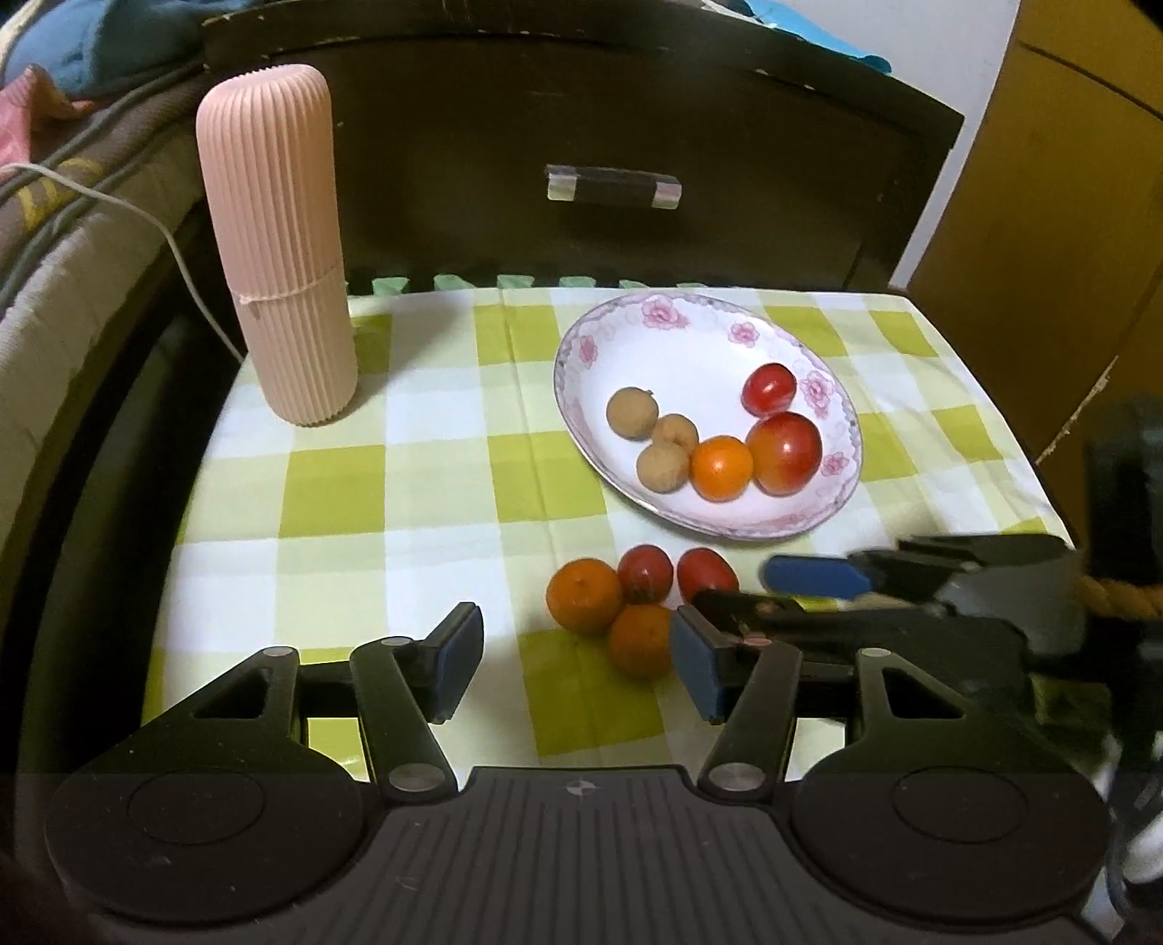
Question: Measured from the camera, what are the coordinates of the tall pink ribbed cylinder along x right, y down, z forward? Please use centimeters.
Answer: [-11.5, -13.3, 13.9]

